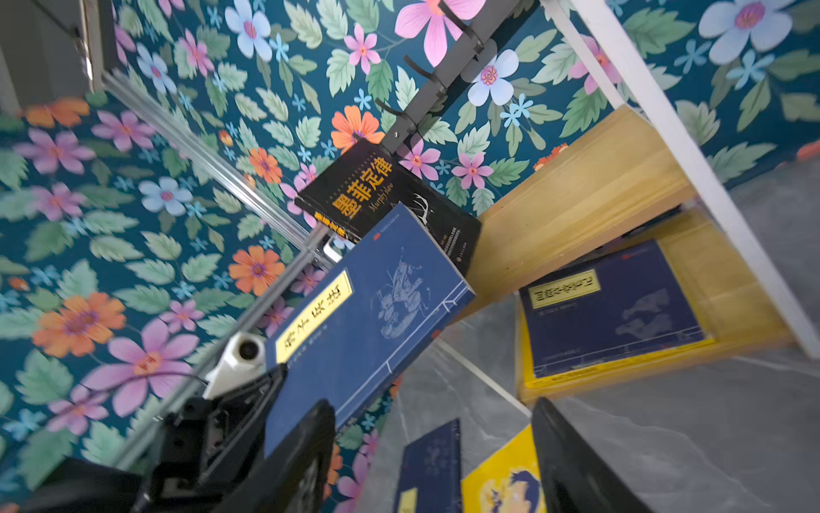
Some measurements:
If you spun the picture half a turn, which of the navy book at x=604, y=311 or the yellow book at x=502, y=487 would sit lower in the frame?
the navy book

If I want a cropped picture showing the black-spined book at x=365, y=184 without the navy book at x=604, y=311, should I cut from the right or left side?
right

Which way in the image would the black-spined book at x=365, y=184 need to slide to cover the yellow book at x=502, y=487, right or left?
right

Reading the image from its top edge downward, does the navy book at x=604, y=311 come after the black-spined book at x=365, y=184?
yes

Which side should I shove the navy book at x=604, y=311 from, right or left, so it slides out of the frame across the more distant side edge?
right

